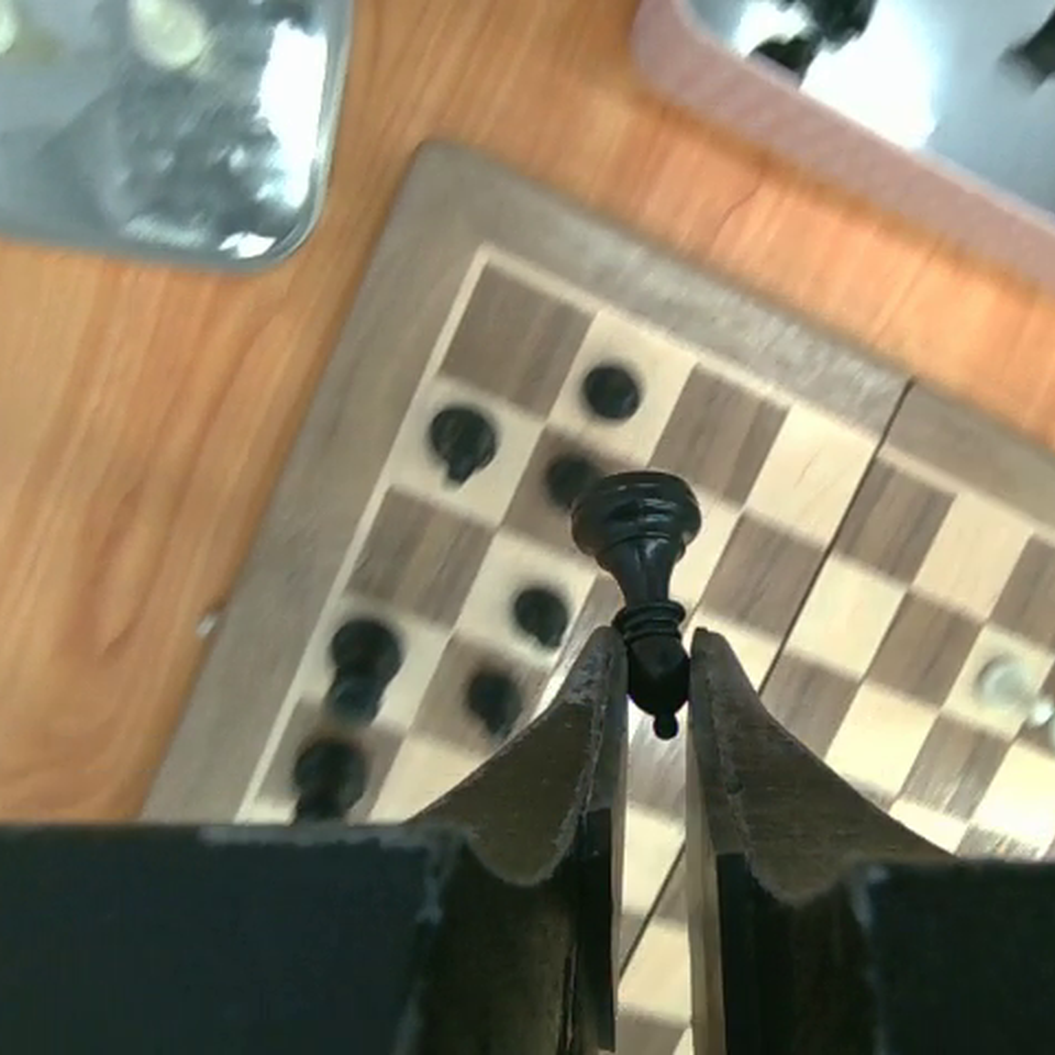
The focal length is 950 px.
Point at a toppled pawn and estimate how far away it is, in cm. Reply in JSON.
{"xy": [332, 759], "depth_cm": 24.8}
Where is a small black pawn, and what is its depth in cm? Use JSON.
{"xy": [363, 647], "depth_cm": 24.4}
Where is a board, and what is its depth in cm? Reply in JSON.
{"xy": [915, 554], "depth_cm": 28.0}
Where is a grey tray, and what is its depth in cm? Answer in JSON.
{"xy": [73, 143], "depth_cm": 22.9}
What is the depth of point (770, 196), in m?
0.274
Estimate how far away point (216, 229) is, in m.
0.240
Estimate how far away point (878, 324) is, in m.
0.289
